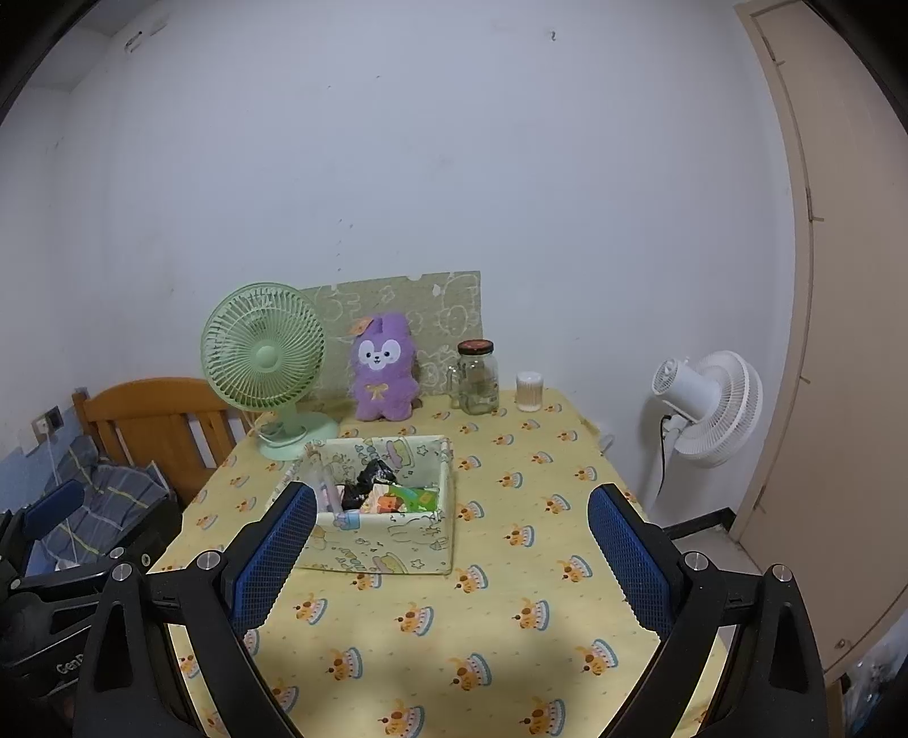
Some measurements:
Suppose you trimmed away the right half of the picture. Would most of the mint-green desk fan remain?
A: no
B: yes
B

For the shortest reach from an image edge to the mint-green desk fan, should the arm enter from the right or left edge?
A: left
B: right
A

